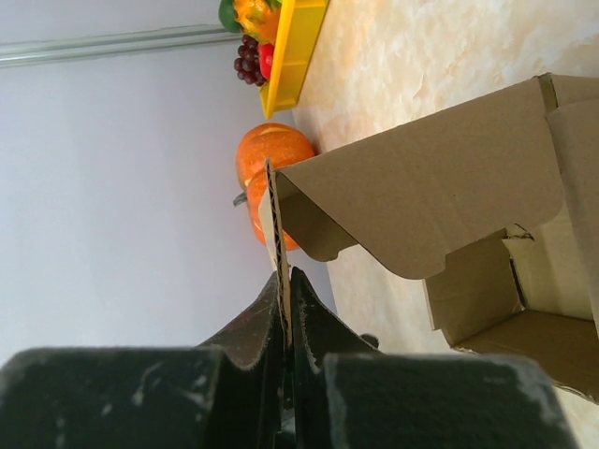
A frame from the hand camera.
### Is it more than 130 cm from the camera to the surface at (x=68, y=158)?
no

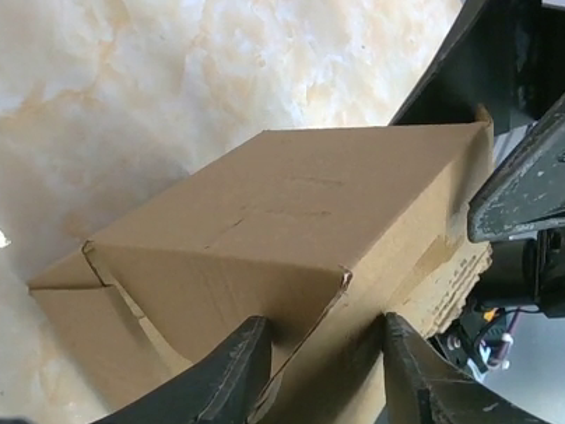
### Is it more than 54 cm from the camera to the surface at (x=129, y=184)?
no

